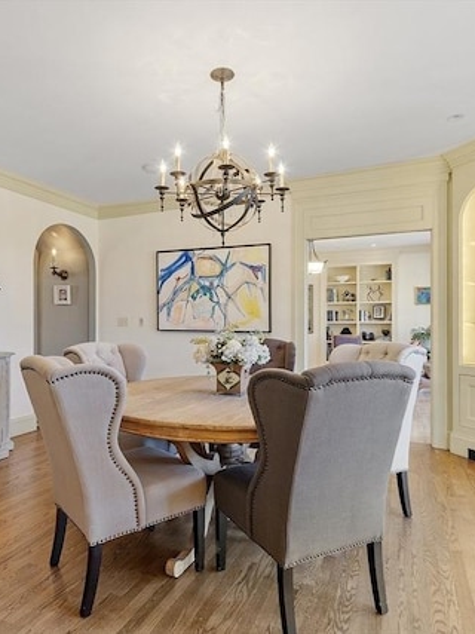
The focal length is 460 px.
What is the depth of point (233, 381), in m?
2.55
